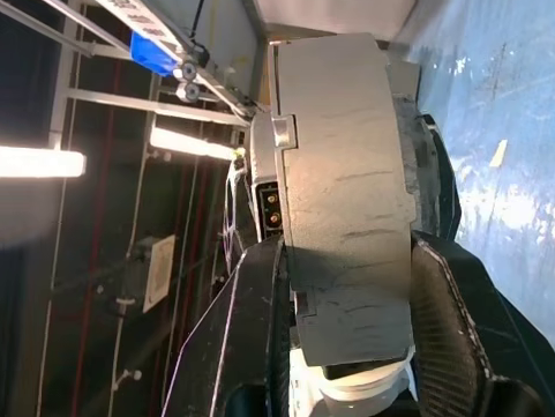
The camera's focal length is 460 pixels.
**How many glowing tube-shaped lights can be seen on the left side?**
There are two glowing lights on the left side.

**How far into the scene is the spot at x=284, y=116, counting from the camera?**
0.094 metres, roughly.

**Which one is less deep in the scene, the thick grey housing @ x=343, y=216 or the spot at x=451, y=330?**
It looks like the spot at x=451, y=330 is nearer.

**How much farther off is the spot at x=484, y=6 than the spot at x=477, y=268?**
by 0.467 metres

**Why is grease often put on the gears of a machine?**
Grease reduces friction and wear where the gear teeth rub together.

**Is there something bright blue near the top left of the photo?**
Yes, there is a bright blue object near the top left.

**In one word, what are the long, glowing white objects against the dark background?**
Lights

